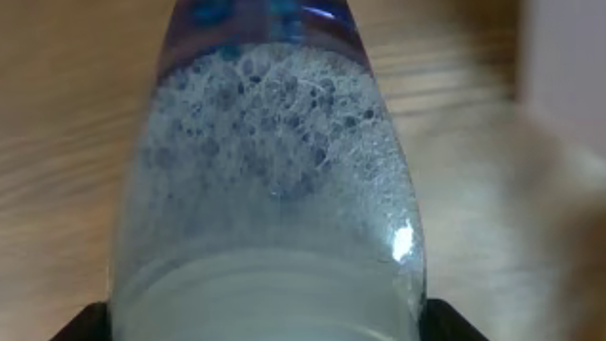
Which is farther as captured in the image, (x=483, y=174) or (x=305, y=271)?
(x=483, y=174)

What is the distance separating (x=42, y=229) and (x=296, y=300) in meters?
0.247

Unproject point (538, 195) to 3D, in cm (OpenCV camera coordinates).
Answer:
(12.6, 1.3, 34.1)

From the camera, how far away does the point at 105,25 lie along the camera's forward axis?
25.3cm

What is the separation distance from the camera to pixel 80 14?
248 mm

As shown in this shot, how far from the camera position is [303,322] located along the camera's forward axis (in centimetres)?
7.2

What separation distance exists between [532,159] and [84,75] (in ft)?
0.746

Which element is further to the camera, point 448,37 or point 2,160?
point 448,37

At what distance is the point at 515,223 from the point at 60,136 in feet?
0.787

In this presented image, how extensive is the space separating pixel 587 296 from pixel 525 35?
0.175 metres

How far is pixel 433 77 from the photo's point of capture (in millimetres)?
296

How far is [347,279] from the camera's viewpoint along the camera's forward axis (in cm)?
7.6

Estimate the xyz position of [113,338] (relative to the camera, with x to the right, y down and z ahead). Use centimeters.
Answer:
(-2.6, 2.3, 8.4)

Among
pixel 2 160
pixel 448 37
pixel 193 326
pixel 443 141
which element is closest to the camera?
pixel 193 326

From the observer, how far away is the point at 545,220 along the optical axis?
0.350m

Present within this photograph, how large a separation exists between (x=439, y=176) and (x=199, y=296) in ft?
0.860

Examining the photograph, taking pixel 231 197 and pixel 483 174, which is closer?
pixel 231 197

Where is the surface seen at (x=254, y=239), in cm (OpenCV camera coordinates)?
(-0.6, 0.8, 7.6)

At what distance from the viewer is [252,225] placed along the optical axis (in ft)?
0.251

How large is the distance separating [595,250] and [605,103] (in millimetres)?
145

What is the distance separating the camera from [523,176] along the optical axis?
333mm

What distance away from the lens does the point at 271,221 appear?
3.02 inches

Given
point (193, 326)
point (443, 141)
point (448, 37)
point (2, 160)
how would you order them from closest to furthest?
point (193, 326) < point (2, 160) < point (448, 37) < point (443, 141)
